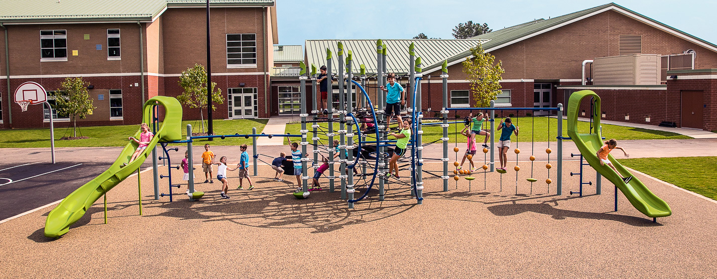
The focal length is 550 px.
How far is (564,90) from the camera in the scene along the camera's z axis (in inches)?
1640

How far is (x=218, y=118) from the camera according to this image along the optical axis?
40.5 m

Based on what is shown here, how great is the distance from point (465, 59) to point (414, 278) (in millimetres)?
31577

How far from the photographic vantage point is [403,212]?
1259 cm

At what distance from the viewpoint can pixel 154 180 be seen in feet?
47.5

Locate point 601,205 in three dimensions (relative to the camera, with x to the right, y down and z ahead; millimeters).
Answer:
(5738, 1560, 12953)

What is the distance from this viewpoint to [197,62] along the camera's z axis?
39.1 meters

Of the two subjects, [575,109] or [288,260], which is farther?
[575,109]

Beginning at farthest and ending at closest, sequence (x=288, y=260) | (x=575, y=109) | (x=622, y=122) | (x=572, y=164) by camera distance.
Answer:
(x=622, y=122), (x=572, y=164), (x=575, y=109), (x=288, y=260)

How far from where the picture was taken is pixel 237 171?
746 inches

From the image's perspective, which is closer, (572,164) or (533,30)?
(572,164)

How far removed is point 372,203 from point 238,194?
3901mm

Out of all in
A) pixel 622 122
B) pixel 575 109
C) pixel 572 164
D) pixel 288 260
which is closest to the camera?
pixel 288 260

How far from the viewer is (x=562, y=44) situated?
136 feet

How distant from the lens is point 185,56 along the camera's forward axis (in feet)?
129

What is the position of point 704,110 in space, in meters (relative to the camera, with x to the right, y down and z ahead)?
(18.41, -1.52, 29.17)

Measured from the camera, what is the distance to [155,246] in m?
10.1

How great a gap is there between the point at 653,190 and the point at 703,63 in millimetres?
33957

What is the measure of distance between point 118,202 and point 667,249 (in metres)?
12.5

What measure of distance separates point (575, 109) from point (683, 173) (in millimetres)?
6108

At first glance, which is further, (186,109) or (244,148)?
(186,109)

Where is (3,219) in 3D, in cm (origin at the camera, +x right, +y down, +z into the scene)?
(-797, 179, 1230)

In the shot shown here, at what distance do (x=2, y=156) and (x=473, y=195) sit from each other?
826 inches
